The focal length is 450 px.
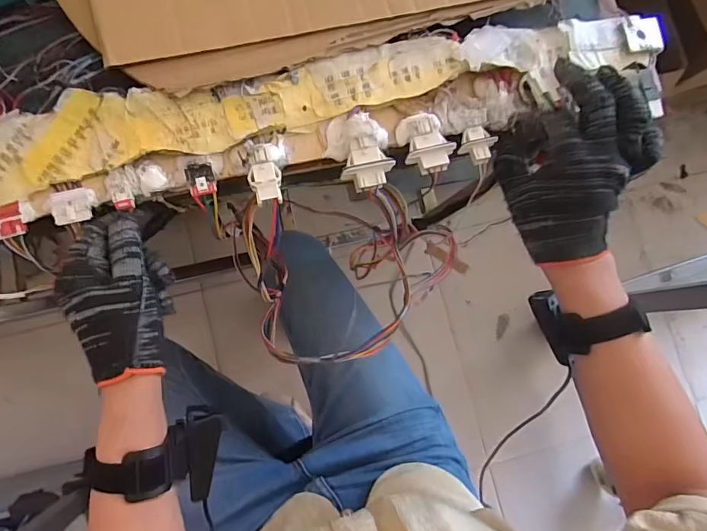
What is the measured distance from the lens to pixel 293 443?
0.760 metres

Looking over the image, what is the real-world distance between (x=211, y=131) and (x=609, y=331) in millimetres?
373

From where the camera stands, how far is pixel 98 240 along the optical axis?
0.323m

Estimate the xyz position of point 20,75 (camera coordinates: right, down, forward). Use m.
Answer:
(-0.278, -0.158, 0.349)

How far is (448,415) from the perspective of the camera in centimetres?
116.4

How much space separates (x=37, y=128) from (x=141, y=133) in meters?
0.080

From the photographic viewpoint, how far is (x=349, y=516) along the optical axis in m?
0.368

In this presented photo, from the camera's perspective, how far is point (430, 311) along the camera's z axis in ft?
3.892

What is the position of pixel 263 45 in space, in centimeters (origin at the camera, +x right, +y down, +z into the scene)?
(-7.5, -18.2, 36.4)

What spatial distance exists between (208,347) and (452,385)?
2.055ft

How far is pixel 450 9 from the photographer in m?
0.403

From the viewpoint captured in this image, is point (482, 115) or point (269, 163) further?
point (482, 115)

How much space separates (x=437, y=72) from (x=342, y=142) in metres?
0.105

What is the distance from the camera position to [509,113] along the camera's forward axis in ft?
1.305

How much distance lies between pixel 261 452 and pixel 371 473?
0.544 ft

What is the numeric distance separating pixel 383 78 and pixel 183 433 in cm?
33.8

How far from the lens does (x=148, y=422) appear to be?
1.049 feet

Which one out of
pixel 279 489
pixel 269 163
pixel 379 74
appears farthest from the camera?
pixel 279 489

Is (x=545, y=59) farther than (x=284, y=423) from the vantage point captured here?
No

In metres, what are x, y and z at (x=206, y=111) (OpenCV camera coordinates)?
(-0.121, -0.126, 0.357)

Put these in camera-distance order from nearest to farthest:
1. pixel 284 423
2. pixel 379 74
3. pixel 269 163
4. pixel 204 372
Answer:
1. pixel 269 163
2. pixel 379 74
3. pixel 204 372
4. pixel 284 423

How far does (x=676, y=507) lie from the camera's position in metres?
0.335

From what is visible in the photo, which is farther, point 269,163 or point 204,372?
point 204,372
